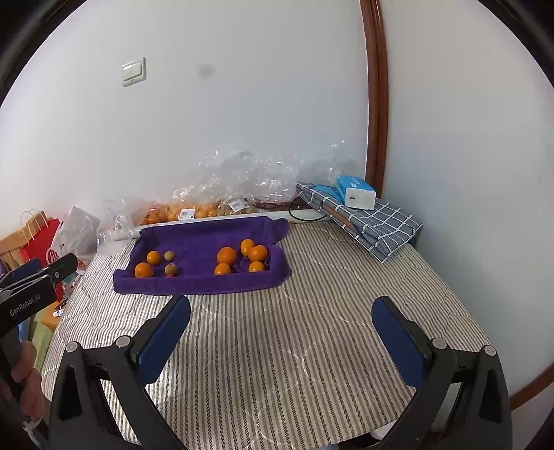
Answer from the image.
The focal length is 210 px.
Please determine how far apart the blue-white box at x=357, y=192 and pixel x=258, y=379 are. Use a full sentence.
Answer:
In the real scene, the blue-white box at x=357, y=192 and pixel x=258, y=379 are separated by 48.5cm, point to point.
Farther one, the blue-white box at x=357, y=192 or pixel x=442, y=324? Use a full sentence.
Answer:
Out of the blue-white box at x=357, y=192 and pixel x=442, y=324, the one further from the camera is the blue-white box at x=357, y=192.
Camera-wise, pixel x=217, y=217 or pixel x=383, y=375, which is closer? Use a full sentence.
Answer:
In the depth comparison of pixel x=217, y=217 and pixel x=383, y=375, the closer one is pixel x=383, y=375.
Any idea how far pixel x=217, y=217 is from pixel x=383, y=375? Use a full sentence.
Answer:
In the real scene, pixel x=217, y=217 and pixel x=383, y=375 are separated by 50.4cm, point to point.
